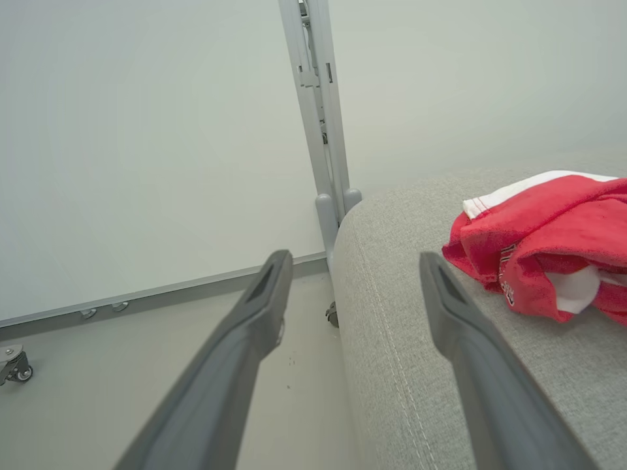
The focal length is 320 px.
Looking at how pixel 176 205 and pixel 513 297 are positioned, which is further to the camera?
pixel 176 205

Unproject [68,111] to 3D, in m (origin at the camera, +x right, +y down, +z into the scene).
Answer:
(-0.445, -0.226, 0.610)

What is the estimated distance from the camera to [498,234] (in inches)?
7.90

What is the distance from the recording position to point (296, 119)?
65.2cm

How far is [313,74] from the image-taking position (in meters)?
0.614

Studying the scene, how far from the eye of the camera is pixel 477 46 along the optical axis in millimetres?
601

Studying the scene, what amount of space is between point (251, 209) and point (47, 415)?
1.905 ft

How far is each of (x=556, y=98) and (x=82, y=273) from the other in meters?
1.161

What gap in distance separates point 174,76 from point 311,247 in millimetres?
458

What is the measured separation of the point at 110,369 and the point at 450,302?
33.67 inches

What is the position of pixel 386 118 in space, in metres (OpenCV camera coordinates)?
(0.155, -0.246, 0.661)

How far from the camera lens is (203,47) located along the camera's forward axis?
0.577 meters

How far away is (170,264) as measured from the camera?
0.798m

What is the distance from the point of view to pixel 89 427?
2.044ft

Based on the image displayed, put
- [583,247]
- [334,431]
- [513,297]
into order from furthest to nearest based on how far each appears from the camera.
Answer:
[334,431] → [513,297] → [583,247]

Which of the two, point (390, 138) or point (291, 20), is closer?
point (291, 20)

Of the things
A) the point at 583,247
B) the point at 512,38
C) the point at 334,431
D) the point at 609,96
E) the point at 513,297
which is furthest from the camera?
the point at 609,96

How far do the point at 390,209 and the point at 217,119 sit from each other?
0.415m

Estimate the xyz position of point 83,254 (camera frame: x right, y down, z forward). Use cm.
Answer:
(-51.8, 4.5, 76.2)

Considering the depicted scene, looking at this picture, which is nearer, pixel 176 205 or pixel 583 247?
pixel 583 247

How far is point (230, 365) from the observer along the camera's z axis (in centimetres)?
7.2

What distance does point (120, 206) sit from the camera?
0.712 m

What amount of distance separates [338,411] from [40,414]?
0.609 m
